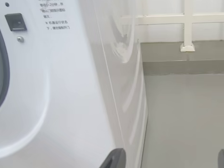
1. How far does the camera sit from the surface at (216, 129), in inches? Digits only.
29.8
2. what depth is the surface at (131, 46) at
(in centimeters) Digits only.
61.9
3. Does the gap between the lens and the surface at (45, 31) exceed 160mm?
yes
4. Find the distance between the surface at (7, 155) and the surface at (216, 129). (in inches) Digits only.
24.5
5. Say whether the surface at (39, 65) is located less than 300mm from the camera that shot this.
no
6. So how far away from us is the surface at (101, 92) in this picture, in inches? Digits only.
14.6
